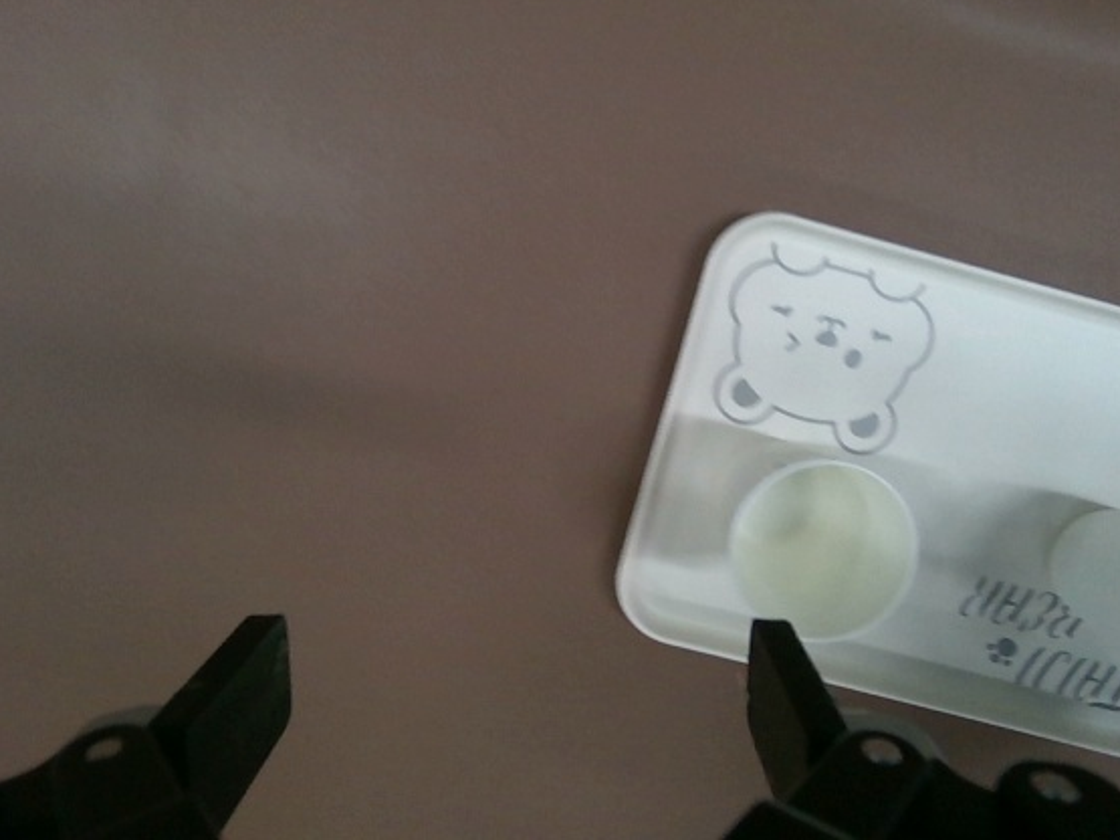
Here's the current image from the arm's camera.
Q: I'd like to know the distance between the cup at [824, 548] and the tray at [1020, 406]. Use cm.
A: 12.1 centimetres
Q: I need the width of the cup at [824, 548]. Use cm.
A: 9.2 centimetres
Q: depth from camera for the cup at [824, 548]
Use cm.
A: 39.8 centimetres
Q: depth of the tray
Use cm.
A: 39.2 centimetres
